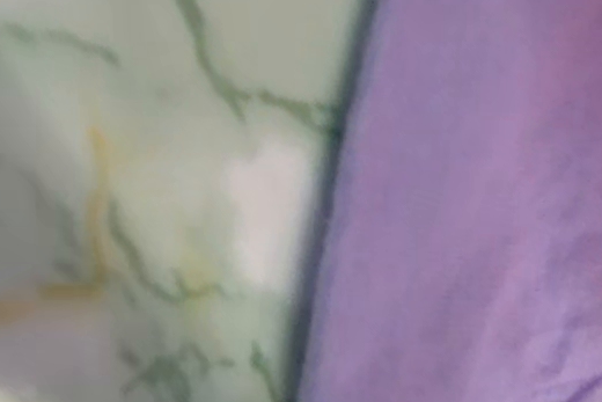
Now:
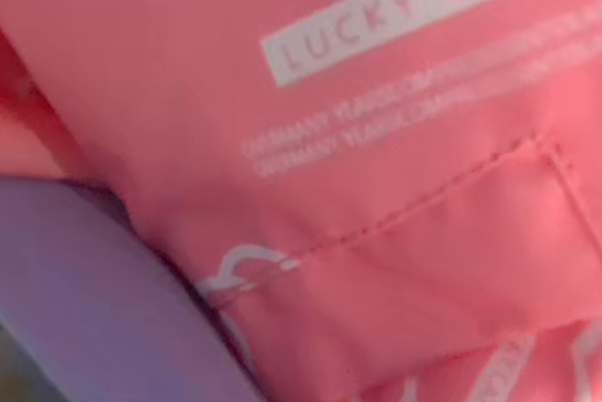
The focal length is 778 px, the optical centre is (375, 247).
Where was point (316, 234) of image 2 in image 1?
moved
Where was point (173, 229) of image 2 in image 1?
moved
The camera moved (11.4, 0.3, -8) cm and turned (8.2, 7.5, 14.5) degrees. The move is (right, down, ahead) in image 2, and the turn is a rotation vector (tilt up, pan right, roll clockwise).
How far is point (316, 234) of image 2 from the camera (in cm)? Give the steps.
In image 1: it moved, so can't triangulate
Depth ≈ 9.5 cm
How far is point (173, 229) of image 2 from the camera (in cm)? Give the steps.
In image 1: it moved, so can't triangulate
Depth ≈ 10.2 cm
